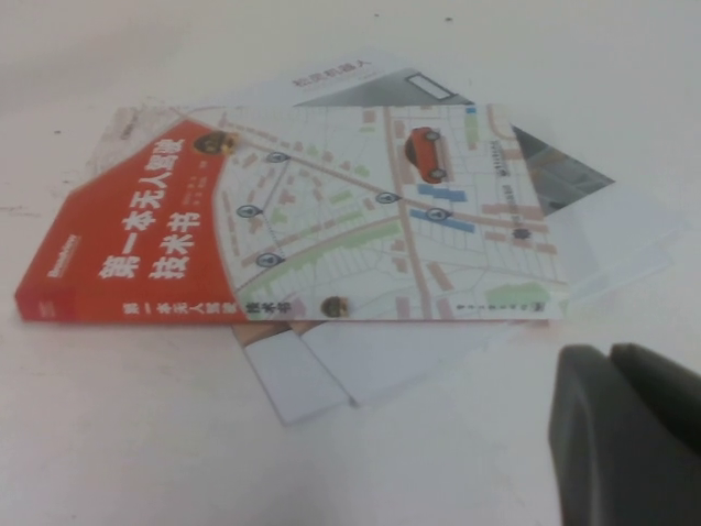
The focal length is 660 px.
Hey, which is nearer the camera, the spot at pixel (x=303, y=351) or the spot at pixel (x=589, y=256)? Tell me briefly.
Answer: The spot at pixel (x=303, y=351) sits closer.
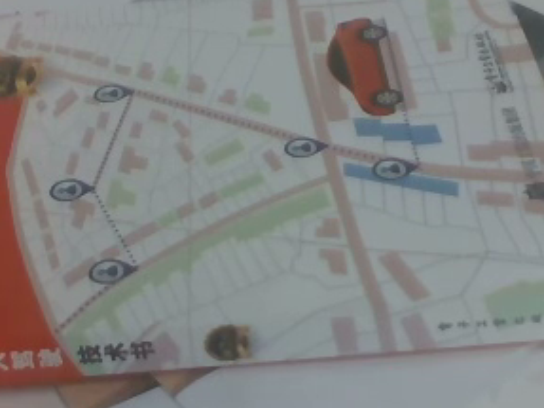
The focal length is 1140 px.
Hey, which is nearer the camera, the spot at pixel (x=427, y=63) or the spot at pixel (x=414, y=295)? Tell me briefly.
Answer: The spot at pixel (x=414, y=295) sits closer.
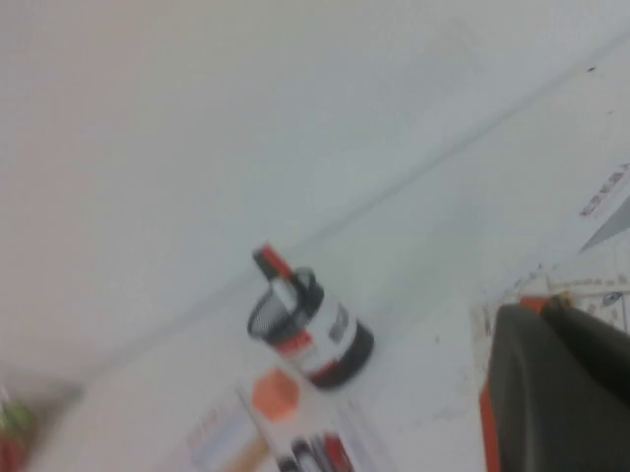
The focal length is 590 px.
Hey, which is nearer the camera, the spot at pixel (x=222, y=375) or the orange book at (x=483, y=418)? Tell me briefly.
Answer: The orange book at (x=483, y=418) sits closer.
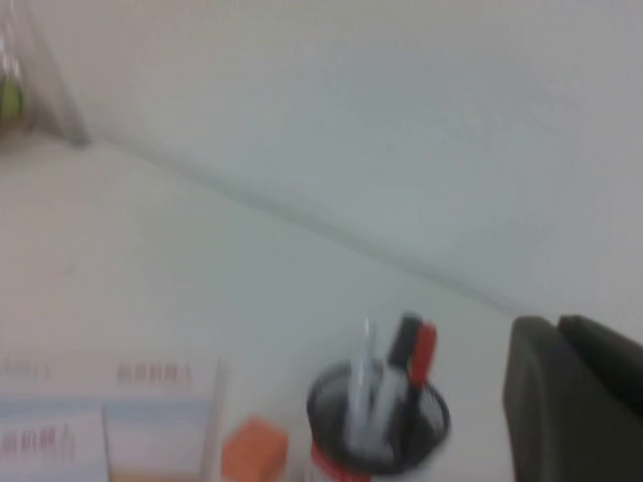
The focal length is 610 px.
Hey, which is nearer the camera, the spot at pixel (x=627, y=447) or the holder at (x=378, y=427)? Tell me briefly.
Answer: The spot at pixel (x=627, y=447) sits closer.
